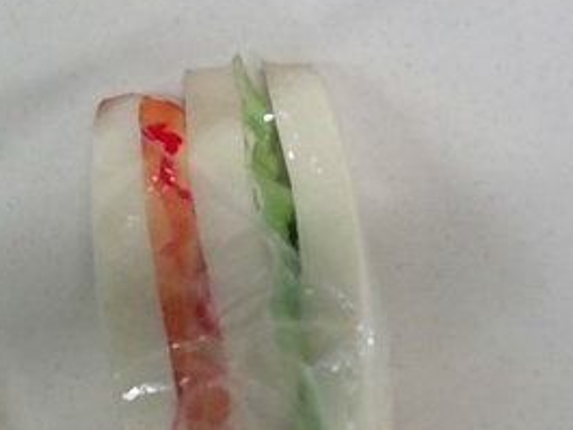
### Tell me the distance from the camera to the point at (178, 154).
roughly 0.166 meters

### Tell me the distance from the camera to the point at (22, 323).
roughly 0.203 meters

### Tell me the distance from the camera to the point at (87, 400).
roughly 0.205 meters

